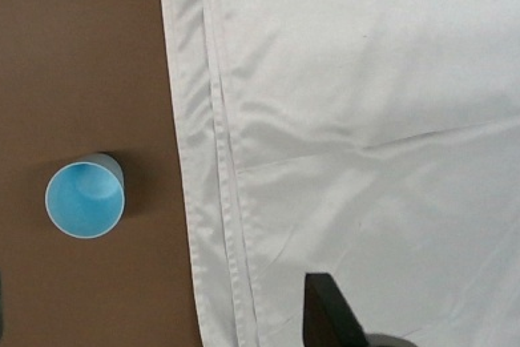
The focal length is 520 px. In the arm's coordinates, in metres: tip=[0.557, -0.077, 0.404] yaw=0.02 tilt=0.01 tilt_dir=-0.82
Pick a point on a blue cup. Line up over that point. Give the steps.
Blue cup: at (85, 196)
Spot straight below the gripper: (174, 121)
Offset right in the image ≈ -0.101 m
Offset up in the image ≈ -0.082 m
Image right, in the arm's axes = (cos(yaw), sin(yaw)) = (cos(0.02), sin(0.02)) = (1.000, 0.020)
Image up, in the arm's axes = (-sin(yaw), cos(yaw)) = (-0.020, 1.000)
Move = offset right × image right + offset up × image up = -0.101 × (1.000, 0.020) + (-0.082) × (-0.020, 1.000) = (-0.099, -0.084) m
Goal = tip + move = (0.557, -0.077) + (-0.099, -0.084) = (0.458, -0.161) m
Distance to move = √((-0.099)² + (-0.084)²) = 0.130 m
Lined up before moving (within 0.02 m)? 0.130 ≥ 0.02, so no
